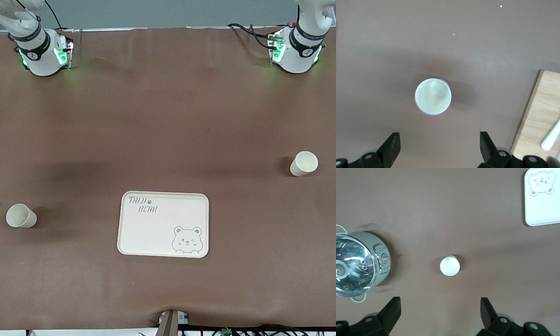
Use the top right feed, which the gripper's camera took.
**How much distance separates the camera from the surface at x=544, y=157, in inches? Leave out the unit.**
13.7

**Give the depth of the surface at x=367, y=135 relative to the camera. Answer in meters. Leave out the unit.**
0.393

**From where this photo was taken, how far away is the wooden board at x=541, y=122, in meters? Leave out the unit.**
0.334

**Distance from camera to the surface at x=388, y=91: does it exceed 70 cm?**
No.

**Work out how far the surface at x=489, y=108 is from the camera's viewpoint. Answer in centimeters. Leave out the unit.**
34.7

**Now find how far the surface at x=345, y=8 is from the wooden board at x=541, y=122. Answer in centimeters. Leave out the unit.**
57.2

